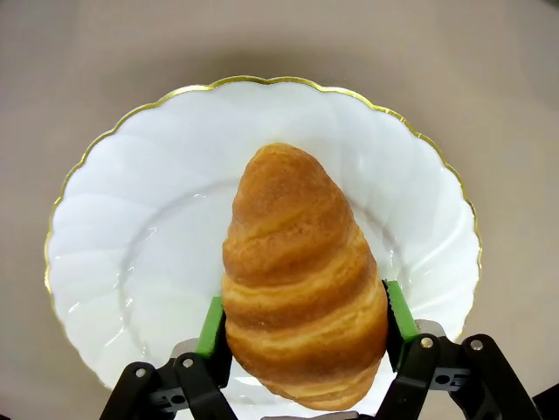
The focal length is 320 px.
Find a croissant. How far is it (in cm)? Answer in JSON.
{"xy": [297, 263], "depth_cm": 10.0}
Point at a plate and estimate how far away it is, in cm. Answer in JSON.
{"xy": [132, 201], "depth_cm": 11.8}
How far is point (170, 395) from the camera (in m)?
0.09
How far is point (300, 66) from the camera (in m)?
0.11
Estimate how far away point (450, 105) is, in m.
0.12
